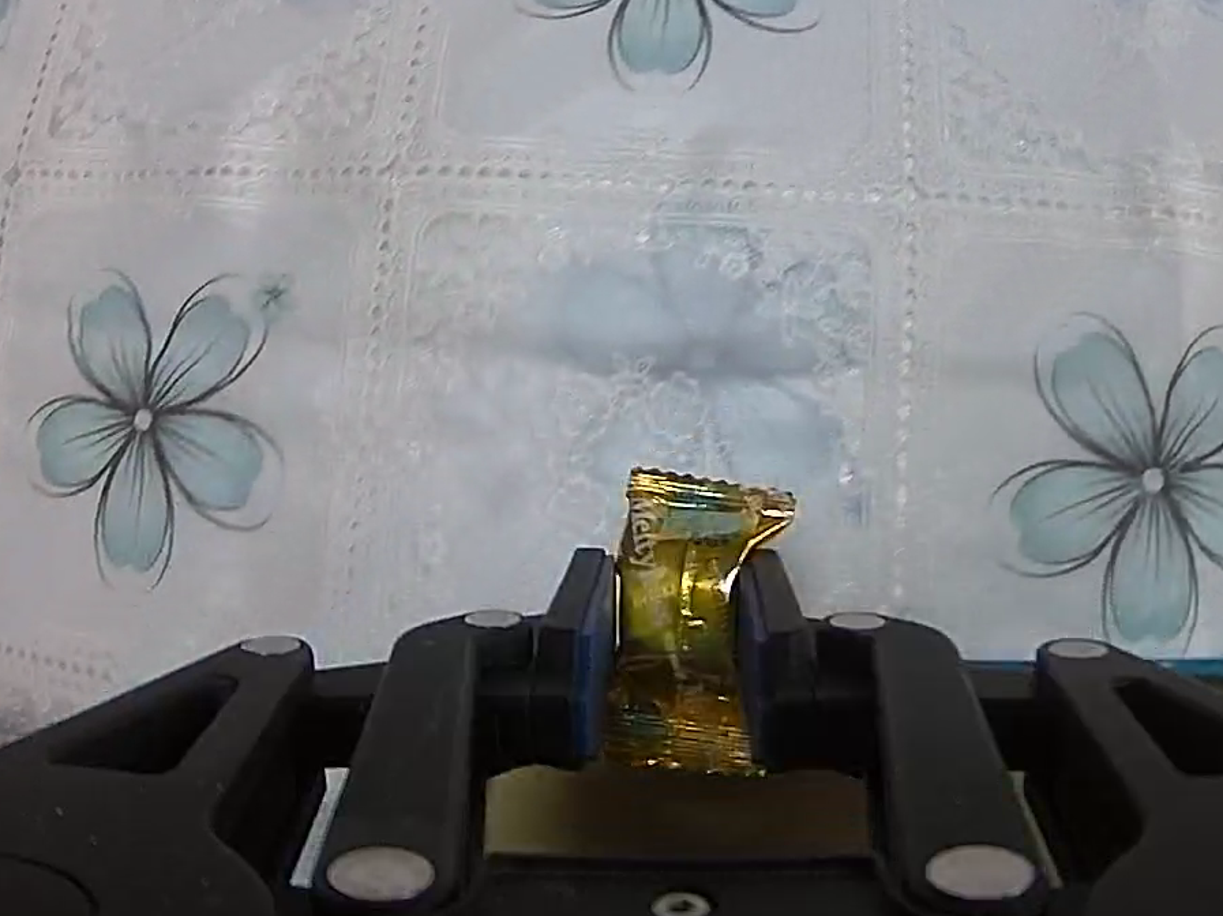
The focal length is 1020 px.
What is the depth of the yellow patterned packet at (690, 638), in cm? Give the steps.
Actual span ≈ 4.6 cm
Edge pixels: (671, 768), (714, 481)
Apparent span = √((714 − 671)² + (768 − 481)²) = 290 px
Depth = focal length × actual span / apparent span = 1020 × 4.6 / 290 = 16.2 cm
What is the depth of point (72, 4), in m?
0.264
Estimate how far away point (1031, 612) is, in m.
0.221
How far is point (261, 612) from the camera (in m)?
0.227
